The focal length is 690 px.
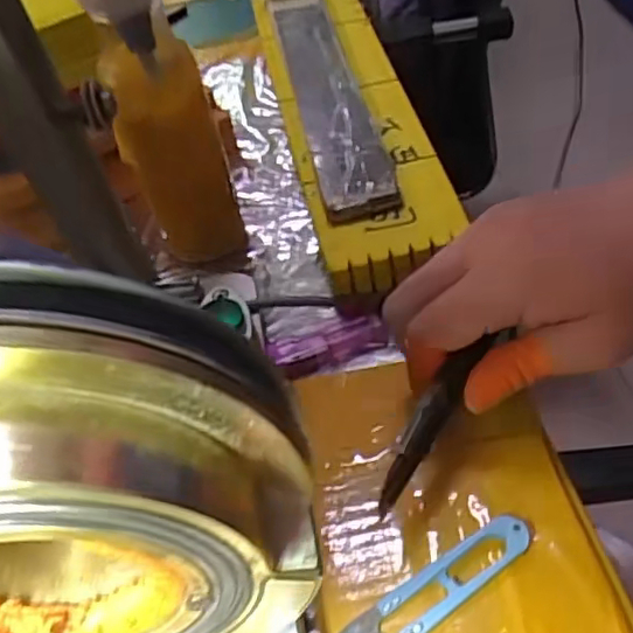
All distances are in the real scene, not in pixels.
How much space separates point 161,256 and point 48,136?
178 mm

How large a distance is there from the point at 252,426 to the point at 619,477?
40.3 cm

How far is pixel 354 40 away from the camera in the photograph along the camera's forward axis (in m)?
0.569

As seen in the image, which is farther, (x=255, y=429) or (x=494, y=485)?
(x=494, y=485)

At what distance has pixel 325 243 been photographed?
1.284 feet

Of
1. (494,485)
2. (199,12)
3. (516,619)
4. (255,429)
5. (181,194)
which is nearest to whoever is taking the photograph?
(255,429)

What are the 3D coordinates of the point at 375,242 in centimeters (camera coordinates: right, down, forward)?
(3.3, -3.9, 38.7)

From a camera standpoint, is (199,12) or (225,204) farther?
(199,12)

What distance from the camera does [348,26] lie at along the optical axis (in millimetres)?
581

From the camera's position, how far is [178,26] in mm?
734

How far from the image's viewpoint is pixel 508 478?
30.5 centimetres

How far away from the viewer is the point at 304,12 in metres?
0.577

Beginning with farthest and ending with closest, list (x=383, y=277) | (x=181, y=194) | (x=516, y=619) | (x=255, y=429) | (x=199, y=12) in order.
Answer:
(x=199, y=12) > (x=181, y=194) > (x=383, y=277) > (x=516, y=619) > (x=255, y=429)

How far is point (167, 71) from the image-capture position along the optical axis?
1.304ft

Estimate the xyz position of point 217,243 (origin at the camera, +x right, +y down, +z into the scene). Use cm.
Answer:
(-6.0, -4.3, 45.1)

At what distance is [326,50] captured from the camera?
1.781 ft

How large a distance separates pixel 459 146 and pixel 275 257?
685 millimetres

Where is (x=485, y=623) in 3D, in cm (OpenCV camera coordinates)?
(6.7, 12.2, 25.5)

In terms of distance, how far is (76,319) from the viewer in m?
0.126

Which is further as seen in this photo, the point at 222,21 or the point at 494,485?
the point at 222,21

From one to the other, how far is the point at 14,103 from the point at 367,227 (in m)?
0.181

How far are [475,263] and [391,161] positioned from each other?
0.160 m

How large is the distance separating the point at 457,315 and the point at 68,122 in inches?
6.80
